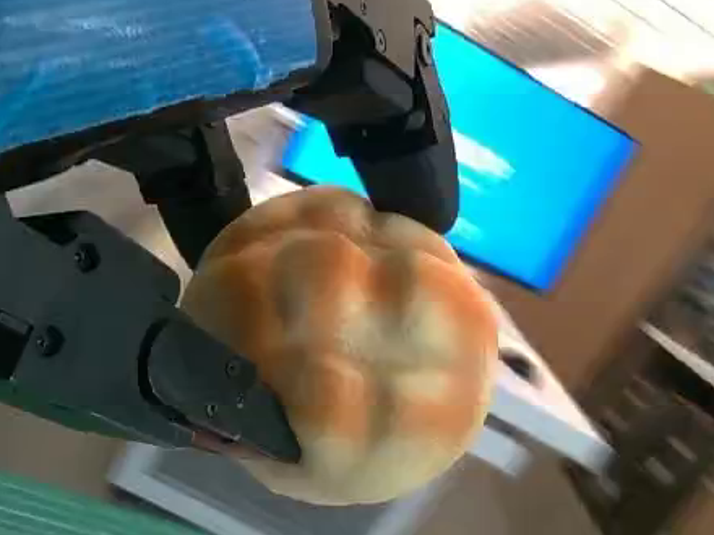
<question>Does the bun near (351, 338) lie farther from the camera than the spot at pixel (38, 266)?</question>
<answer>Yes</answer>
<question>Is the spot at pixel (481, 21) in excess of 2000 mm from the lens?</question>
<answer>Yes</answer>
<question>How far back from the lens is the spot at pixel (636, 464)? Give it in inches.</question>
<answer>Maybe 109.0 in.</answer>
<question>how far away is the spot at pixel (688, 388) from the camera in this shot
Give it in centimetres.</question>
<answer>I'd estimate 277.8 cm.</answer>
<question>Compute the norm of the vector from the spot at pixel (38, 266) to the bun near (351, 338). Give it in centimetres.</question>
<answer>~6.9 cm</answer>
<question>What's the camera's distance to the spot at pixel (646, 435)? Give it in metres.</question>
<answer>I'd say 2.822 m.</answer>
